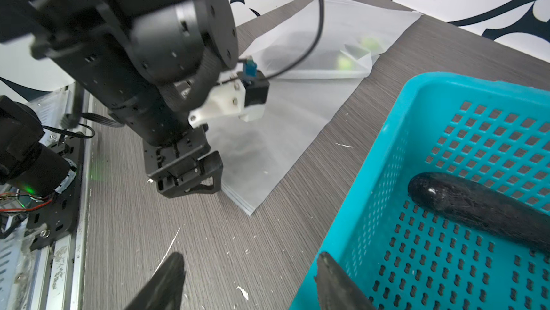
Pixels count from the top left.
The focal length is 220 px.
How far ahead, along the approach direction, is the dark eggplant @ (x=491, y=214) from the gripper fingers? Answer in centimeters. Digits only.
8.1

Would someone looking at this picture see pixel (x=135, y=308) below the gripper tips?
yes

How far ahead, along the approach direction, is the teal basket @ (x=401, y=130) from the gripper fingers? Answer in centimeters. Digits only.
11.2

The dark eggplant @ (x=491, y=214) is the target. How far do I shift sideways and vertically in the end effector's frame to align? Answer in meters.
0.207 right and 0.052 down

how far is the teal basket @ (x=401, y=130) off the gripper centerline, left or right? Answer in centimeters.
12.9 right

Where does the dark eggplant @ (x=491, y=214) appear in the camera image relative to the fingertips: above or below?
above

